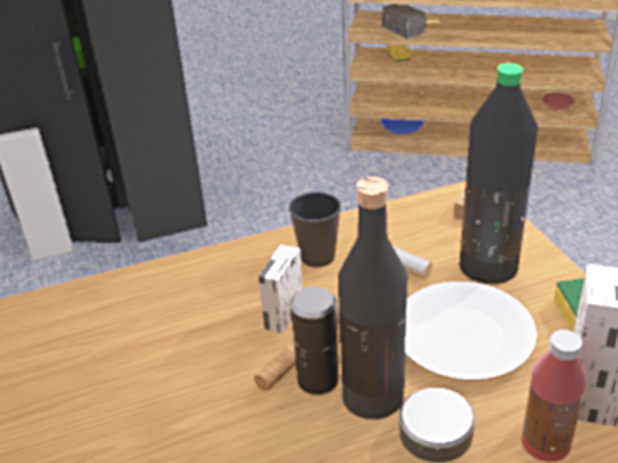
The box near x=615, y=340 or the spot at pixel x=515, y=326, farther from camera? spot at pixel x=515, y=326
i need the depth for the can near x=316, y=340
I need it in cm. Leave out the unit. 87
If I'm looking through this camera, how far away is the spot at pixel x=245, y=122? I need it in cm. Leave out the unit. 291
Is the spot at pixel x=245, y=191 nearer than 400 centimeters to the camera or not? Yes
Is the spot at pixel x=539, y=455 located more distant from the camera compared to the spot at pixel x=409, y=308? No
